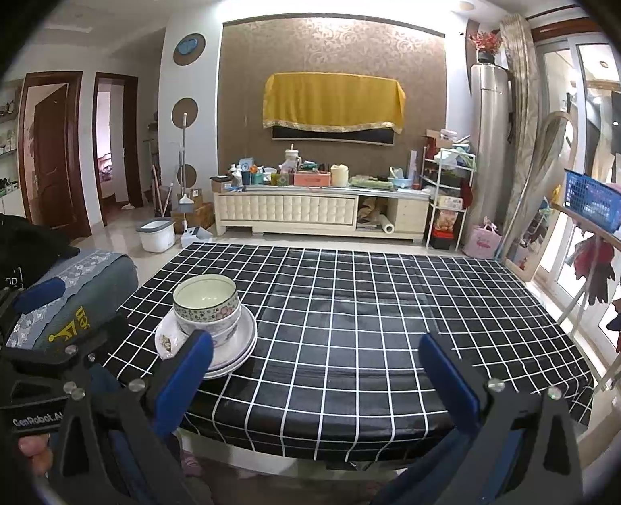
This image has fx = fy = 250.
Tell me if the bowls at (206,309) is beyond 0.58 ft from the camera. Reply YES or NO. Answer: YES
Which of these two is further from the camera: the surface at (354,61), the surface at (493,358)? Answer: The farther one is the surface at (354,61).
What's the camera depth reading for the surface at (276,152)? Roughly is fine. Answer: That's 7 ft.
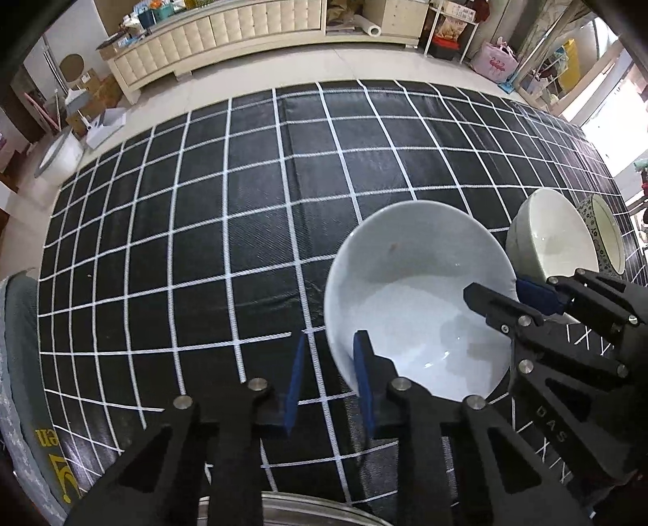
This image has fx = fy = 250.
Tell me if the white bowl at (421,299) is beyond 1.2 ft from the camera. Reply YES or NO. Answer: NO
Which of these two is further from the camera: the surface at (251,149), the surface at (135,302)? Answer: The farther one is the surface at (251,149).
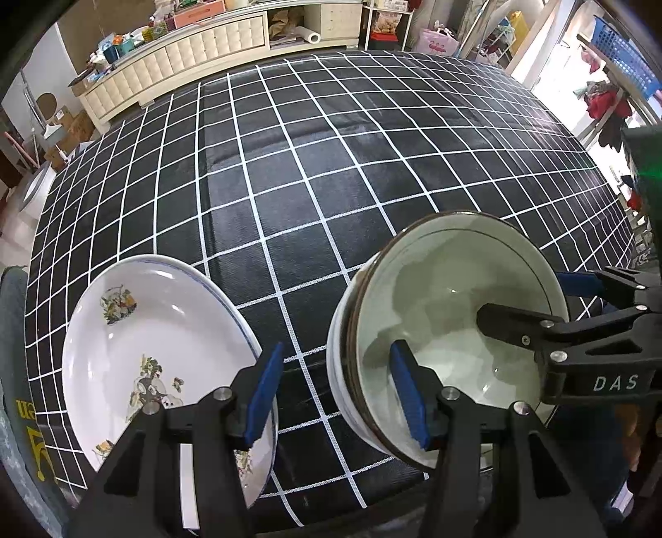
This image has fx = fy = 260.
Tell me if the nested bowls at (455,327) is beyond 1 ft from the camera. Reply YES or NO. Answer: NO
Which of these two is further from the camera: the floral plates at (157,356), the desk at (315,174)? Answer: The farther one is the desk.
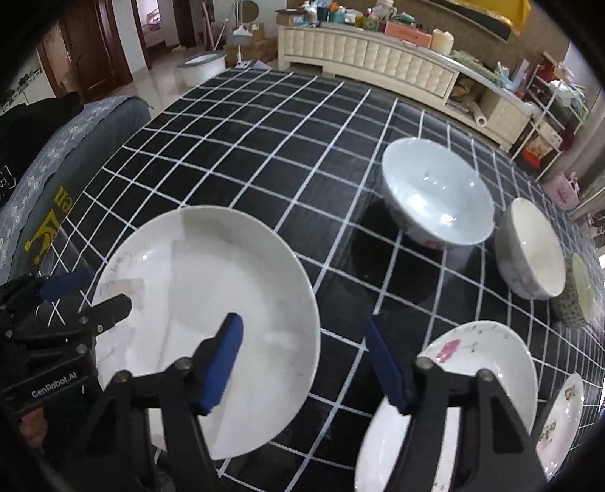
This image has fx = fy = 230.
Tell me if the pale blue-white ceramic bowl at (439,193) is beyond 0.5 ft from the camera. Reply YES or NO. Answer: YES
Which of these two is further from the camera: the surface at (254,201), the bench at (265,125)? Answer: The farther one is the bench at (265,125).
